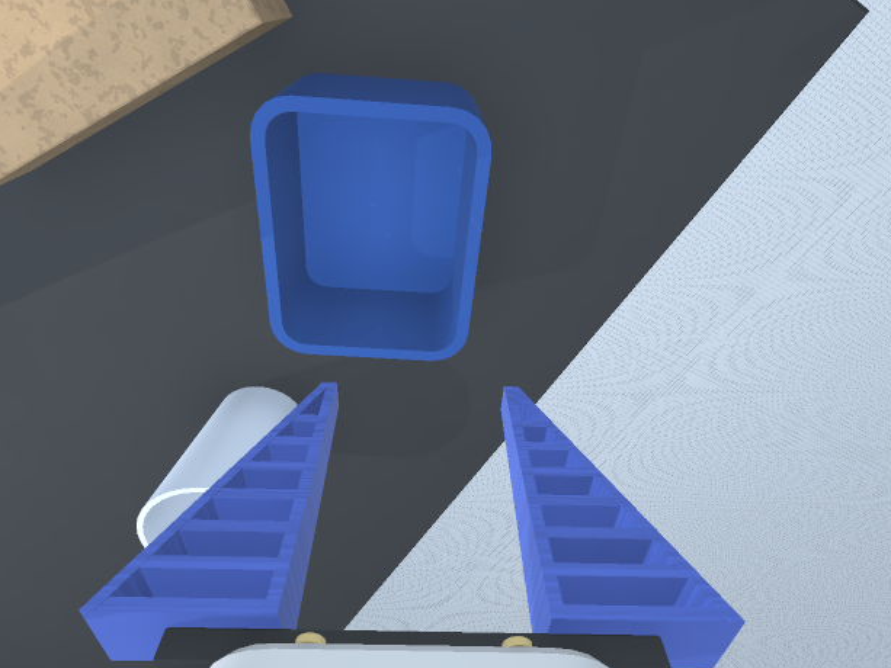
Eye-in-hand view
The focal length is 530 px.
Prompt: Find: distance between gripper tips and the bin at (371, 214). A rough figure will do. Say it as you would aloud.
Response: One hundred forty-two millimetres.

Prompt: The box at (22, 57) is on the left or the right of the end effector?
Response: Left.

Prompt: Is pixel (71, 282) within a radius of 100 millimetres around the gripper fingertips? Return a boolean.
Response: False

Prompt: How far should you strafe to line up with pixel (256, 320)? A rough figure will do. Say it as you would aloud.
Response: Left by ninety-eight millimetres.

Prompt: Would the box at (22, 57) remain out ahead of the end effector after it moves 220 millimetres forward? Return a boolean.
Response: False

